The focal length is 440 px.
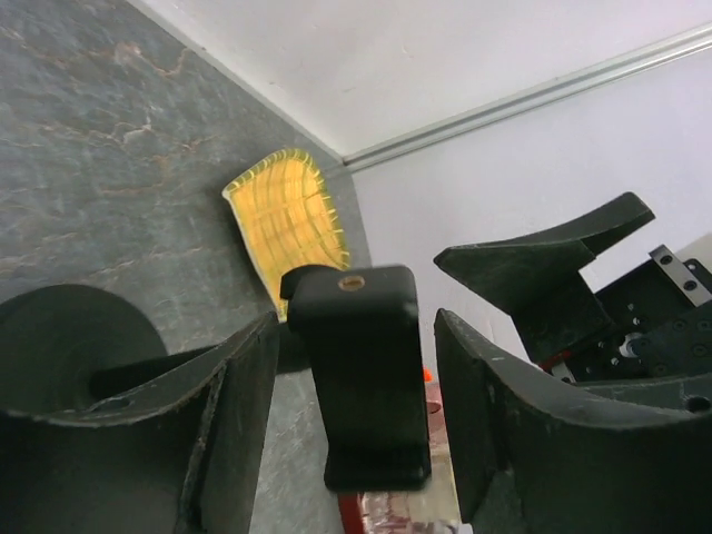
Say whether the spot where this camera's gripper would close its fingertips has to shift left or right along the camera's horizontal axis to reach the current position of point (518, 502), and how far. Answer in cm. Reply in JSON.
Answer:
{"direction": "right", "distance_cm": 2.8}

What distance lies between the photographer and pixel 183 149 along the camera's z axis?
0.361 m

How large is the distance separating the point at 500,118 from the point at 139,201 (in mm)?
628

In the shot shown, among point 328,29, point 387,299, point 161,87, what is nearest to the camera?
point 387,299

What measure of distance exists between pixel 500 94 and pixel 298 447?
2.045 feet

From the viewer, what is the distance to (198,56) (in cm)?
42.0

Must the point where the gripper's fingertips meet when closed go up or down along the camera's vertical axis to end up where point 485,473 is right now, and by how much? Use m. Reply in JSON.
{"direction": "down", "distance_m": 0.025}

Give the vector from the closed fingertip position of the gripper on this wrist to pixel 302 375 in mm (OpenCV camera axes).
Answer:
(-60, 91, 297)

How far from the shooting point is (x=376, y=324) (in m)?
0.118

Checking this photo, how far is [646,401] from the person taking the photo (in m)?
0.172

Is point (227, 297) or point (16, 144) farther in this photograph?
point (227, 297)

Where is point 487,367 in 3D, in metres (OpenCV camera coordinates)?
(0.027, 0.022, 0.095)

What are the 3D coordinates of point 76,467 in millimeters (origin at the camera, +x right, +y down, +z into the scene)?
(-33, 23, 50)

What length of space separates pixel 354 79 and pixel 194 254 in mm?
368

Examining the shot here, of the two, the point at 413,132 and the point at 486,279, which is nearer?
the point at 486,279

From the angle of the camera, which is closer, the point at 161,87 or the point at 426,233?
the point at 161,87

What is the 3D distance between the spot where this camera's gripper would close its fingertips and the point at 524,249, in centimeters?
13.2

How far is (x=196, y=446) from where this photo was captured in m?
0.076

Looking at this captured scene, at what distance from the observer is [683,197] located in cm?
66.1

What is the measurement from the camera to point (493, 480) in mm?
86

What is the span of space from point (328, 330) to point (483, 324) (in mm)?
665

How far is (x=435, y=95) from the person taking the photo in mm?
676

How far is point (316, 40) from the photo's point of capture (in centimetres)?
49.7

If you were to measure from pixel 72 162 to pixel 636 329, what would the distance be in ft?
1.112

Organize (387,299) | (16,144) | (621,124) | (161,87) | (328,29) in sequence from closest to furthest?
(387,299), (16,144), (161,87), (328,29), (621,124)

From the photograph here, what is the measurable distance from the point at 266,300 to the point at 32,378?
0.769ft

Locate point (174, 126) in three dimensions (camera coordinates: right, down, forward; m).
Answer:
(-0.156, -0.117, 0.358)
